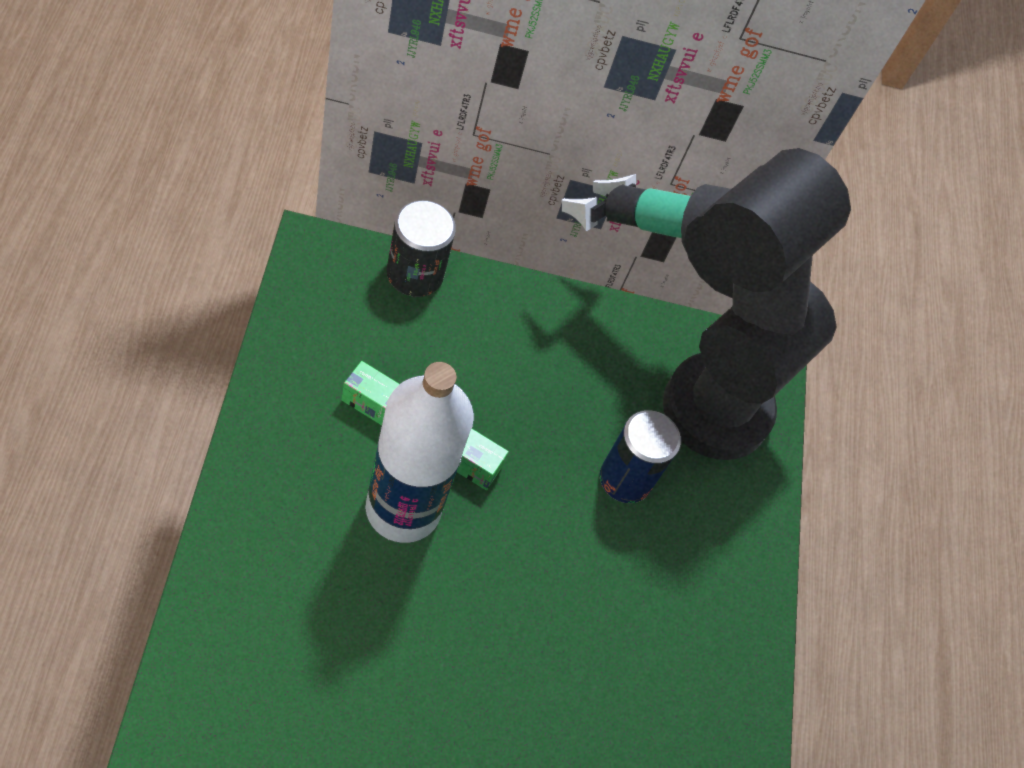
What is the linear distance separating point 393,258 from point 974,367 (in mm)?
1438

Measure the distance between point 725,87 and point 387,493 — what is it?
786mm

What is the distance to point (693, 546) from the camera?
4.868 feet

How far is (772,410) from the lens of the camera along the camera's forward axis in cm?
155.6

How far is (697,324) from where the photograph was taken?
164.2 cm

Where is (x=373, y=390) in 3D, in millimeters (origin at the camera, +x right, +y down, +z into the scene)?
(-161, 8, 1454)

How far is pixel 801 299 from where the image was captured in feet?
4.414

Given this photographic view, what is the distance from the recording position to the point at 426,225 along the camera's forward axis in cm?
150.2

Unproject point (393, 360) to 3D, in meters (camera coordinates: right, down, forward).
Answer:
(-0.145, -0.029, 1.530)

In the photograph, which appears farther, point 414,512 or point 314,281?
point 314,281

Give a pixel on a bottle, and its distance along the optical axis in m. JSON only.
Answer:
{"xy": [418, 454], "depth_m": 1.221}

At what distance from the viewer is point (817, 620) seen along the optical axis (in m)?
2.157

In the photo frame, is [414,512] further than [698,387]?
No

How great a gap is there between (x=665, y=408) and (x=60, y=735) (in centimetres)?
102.5

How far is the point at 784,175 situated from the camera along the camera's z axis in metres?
1.271

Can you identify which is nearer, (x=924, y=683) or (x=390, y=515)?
(x=390, y=515)

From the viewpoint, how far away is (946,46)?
293.9 centimetres

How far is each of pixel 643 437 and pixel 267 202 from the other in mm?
1211
